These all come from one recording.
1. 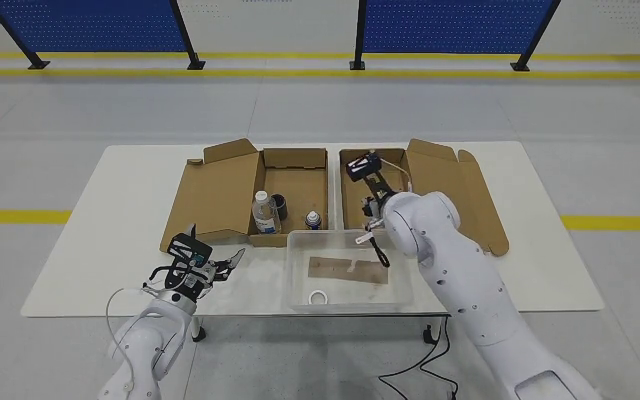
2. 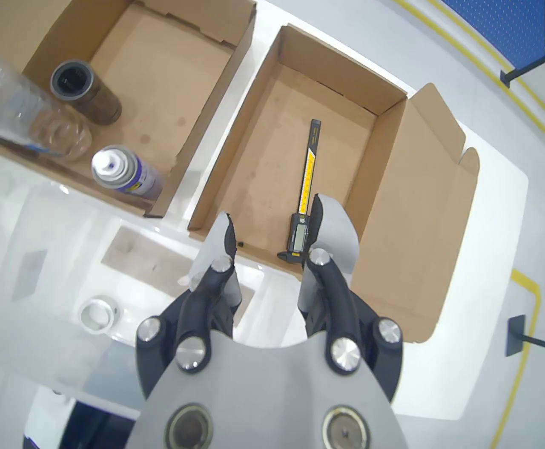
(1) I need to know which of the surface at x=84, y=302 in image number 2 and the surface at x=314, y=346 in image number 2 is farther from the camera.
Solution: the surface at x=84, y=302 in image number 2
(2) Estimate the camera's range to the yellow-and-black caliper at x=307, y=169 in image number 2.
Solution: 327 mm
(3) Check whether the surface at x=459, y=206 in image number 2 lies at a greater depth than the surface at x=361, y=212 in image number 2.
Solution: yes
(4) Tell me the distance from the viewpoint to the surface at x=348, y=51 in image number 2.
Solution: 361 mm
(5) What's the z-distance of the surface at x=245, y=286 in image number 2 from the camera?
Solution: 308 mm
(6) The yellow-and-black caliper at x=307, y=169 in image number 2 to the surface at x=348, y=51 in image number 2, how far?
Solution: 247 mm
